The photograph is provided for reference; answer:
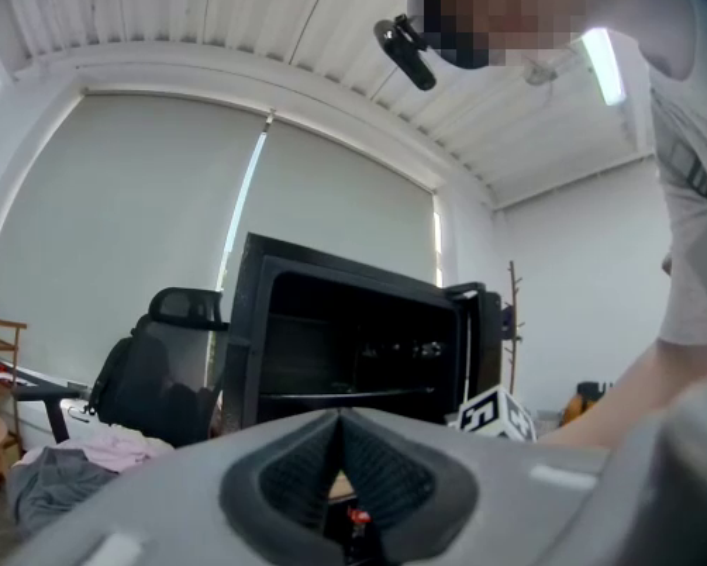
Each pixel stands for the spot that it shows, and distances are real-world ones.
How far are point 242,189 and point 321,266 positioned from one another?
50.50 inches

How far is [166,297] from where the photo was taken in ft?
2.217

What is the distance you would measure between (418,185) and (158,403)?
98.52 inches

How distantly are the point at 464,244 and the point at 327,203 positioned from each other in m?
1.324

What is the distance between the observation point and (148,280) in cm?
83.3

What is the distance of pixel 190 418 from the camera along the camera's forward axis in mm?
540

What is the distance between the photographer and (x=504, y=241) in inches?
92.01

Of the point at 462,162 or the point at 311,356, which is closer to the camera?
the point at 311,356

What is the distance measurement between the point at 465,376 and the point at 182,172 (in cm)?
164.4

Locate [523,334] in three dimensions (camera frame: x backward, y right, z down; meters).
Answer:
(-1.963, 1.846, 0.506)

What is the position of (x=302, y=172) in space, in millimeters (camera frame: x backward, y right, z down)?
(-1410, -348, -795)

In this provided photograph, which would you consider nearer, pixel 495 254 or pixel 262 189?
pixel 262 189

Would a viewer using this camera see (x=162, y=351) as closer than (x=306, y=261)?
No

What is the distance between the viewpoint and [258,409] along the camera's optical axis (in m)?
0.169

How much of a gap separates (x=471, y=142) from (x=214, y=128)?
7.306 feet

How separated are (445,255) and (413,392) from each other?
1.834 m

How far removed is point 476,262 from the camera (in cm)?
200.8

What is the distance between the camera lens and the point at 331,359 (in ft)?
1.725

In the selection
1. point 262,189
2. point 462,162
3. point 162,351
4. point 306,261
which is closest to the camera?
point 306,261

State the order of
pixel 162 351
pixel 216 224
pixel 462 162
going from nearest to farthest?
pixel 162 351 < pixel 216 224 < pixel 462 162

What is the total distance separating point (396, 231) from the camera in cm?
176.0

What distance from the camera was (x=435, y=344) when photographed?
0.368m

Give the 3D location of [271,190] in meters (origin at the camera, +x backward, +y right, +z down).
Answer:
(-1.268, -0.518, -0.610)
